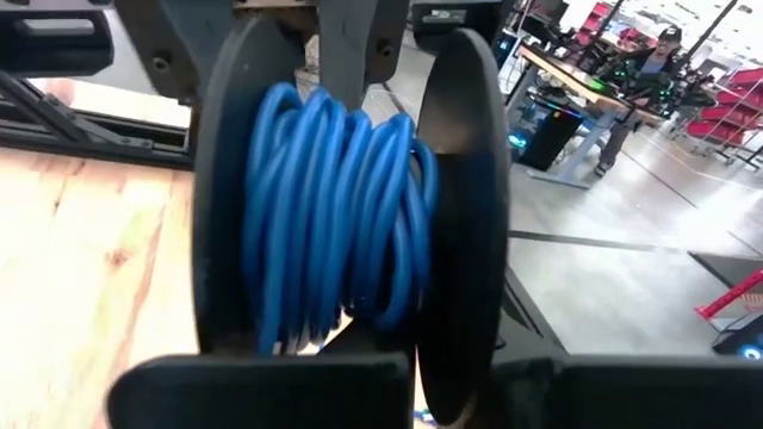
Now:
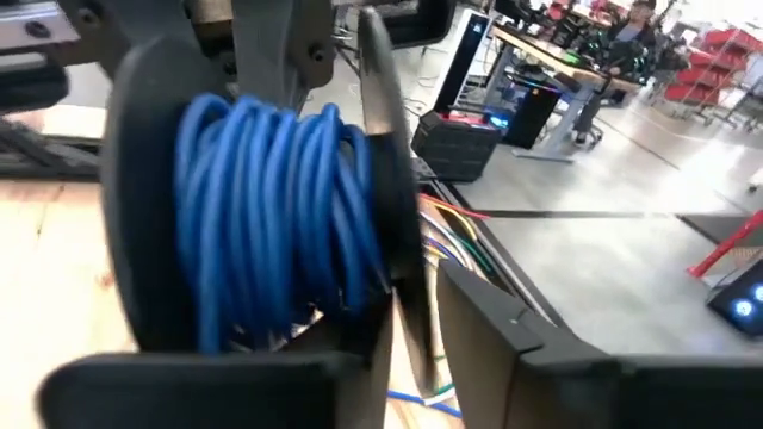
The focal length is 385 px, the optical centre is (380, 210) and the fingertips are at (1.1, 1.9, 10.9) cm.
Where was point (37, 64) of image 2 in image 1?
[86, 31]
